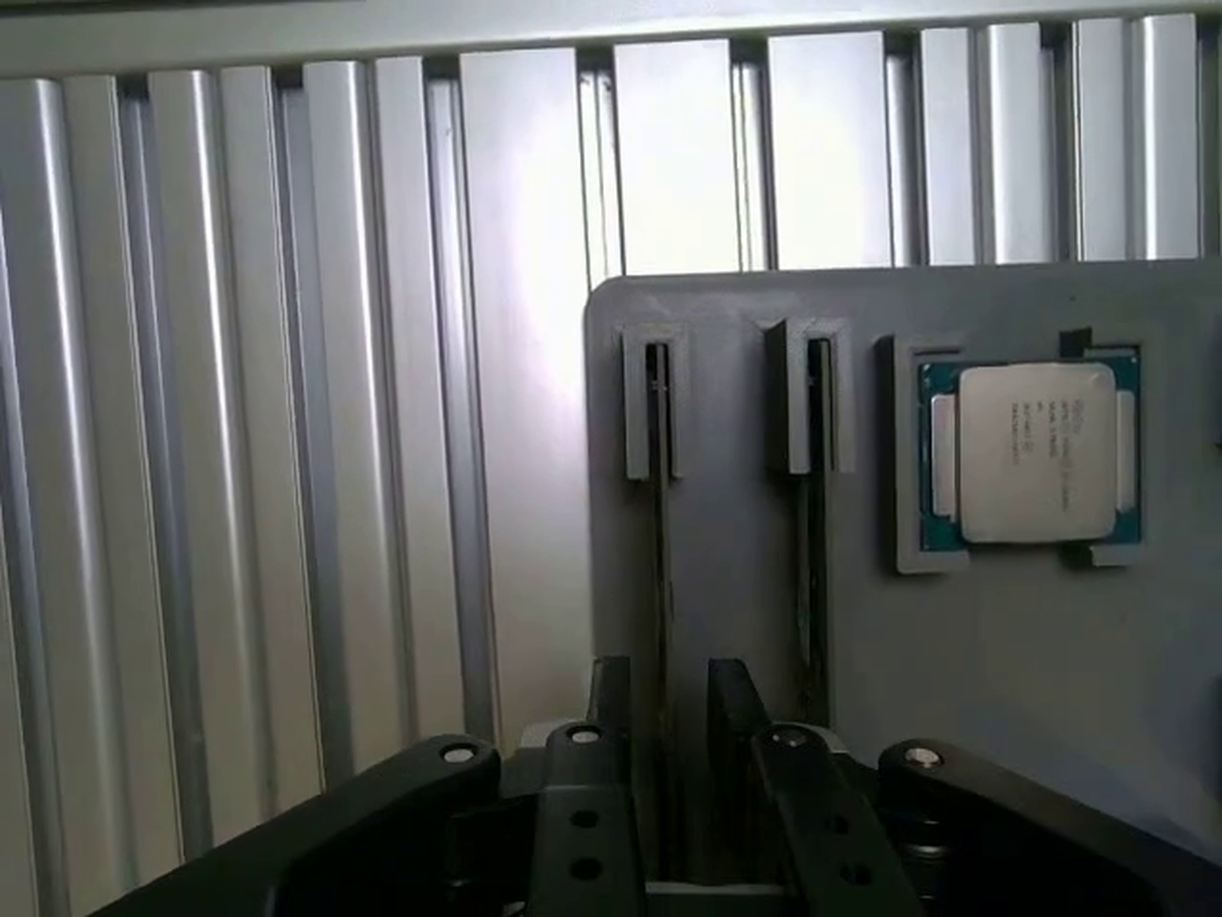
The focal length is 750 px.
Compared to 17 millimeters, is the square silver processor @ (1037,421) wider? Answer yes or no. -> yes
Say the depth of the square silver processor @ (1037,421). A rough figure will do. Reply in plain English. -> 176 millimeters.
